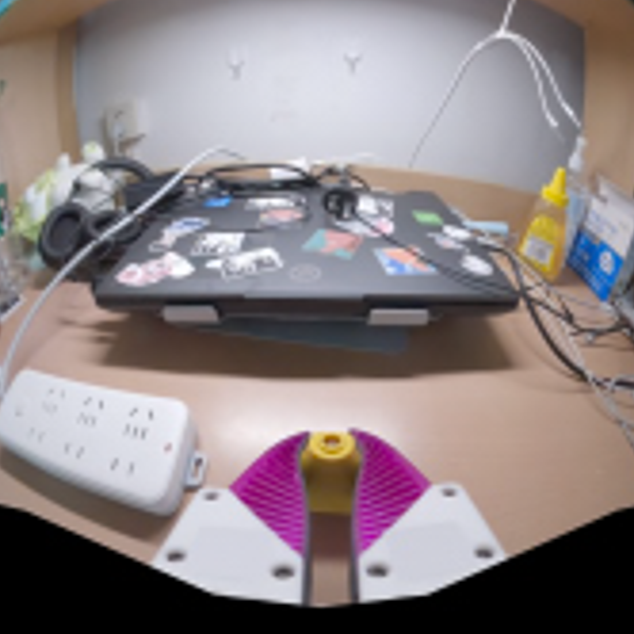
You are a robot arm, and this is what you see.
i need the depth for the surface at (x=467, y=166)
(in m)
Around 0.583 meters.
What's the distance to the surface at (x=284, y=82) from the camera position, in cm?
About 50.5 centimeters from the camera.
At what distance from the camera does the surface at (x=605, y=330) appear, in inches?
Estimated at 10.0 inches.
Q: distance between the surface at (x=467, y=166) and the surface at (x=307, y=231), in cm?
Around 47.5 centimeters, point to point.
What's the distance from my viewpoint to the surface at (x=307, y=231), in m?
I'd say 0.311 meters.
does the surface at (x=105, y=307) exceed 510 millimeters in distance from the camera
No.
